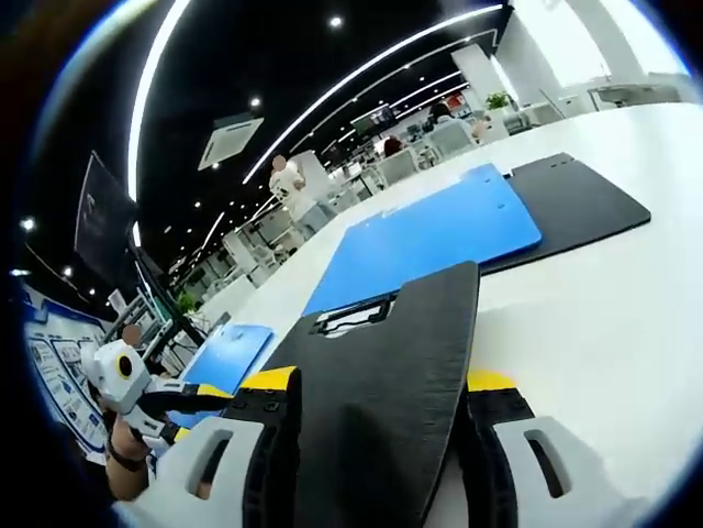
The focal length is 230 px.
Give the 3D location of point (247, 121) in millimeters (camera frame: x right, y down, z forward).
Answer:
(-1874, -2125, 2524)

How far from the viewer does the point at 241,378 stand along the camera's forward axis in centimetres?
25.4

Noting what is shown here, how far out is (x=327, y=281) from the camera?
37.4cm

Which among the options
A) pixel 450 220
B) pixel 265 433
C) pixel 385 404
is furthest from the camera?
pixel 450 220

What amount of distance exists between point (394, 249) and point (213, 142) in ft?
11.445

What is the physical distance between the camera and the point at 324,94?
3.360m

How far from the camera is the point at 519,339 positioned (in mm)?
120

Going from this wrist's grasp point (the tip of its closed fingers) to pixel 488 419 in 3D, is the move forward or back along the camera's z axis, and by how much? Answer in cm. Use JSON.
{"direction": "back", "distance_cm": 6.0}

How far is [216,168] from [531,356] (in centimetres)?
496.8

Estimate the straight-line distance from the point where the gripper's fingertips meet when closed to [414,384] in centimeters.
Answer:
2.4

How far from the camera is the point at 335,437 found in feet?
0.317

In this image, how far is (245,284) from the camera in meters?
2.016

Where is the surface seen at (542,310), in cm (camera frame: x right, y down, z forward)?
(10.9, 2.9, 12.4)

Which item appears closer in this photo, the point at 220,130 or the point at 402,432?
the point at 402,432

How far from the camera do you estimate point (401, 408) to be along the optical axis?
0.316ft

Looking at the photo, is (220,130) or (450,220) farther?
(220,130)

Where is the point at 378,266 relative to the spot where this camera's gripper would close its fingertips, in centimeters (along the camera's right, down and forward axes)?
(-0.8, -5.6, 17.2)

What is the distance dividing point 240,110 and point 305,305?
3648 millimetres

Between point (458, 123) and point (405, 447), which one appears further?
point (458, 123)

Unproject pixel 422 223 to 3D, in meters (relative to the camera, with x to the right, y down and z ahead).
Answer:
(0.064, -0.060, 0.315)

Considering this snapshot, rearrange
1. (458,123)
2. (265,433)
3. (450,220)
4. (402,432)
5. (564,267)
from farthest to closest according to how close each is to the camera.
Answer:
(458,123) → (450,220) → (564,267) → (402,432) → (265,433)

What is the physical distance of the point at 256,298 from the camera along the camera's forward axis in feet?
2.129

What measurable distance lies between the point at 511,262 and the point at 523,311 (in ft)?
0.175

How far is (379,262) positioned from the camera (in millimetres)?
309

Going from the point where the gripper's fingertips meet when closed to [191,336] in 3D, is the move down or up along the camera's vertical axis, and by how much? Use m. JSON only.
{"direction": "down", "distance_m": 0.235}

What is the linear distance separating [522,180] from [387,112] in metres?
3.368

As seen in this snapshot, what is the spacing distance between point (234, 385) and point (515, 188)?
472 millimetres
